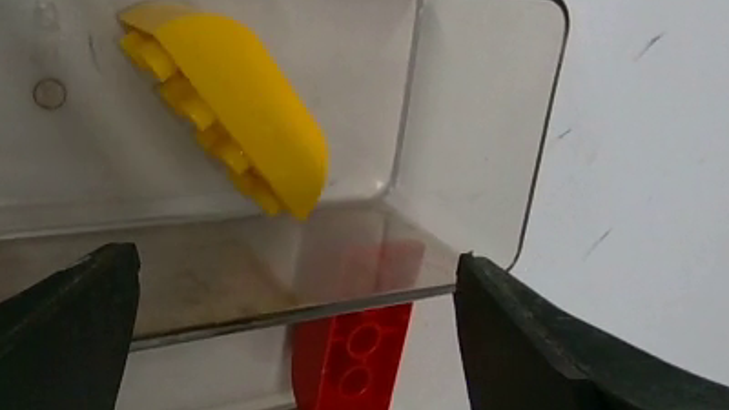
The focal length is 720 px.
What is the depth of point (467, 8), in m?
0.24
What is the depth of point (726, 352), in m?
0.42
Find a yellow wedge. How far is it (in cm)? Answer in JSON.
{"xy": [226, 104], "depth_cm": 17.0}
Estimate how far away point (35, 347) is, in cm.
9.9
